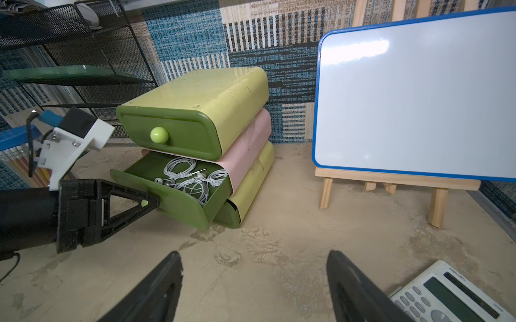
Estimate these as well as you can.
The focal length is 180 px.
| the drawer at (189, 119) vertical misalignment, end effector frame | up: 2.6 centimetres |
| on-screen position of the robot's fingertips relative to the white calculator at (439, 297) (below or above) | above |
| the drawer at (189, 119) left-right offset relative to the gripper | left: 8.9 centimetres |
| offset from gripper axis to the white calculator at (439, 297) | right: 23.3 centimetres; down: 16.1 centimetres |
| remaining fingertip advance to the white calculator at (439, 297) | 7.1 centimetres |
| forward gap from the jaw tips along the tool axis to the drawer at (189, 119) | 17.3 centimetres |
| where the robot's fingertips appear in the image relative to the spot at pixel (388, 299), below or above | above |
